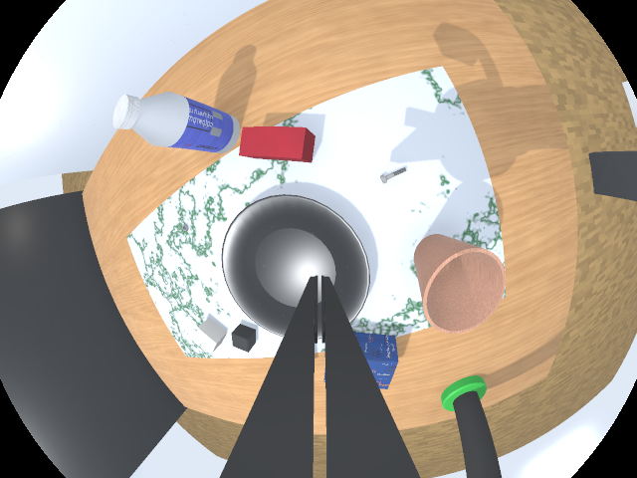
### Let me know the depth of the bolt located at (392, 174). (in centimetres) Answer in JSON.
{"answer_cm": 21.5}

### Tell me whether the plate located at (287, 258) is closer to the camera than the bottle located at (177, 122). Answer in JSON.
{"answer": false}

### What's the distance from my viewpoint to the surface at (224, 255) (centimetres)? Answer in JSON.
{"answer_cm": 26.6}

### The cup located at (458, 283) vs the surface at (267, 291): is the first one nearer the camera? Answer in JSON.
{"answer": true}

### How far is the surface at (398, 252) from where the picture was taken (centimetres)? Answer in JSON.
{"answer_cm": 24.0}

### Between the bottle located at (177, 122) and the block located at (278, 143), how far is it (centimetres)? Answer in JSON.
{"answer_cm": 10.2}

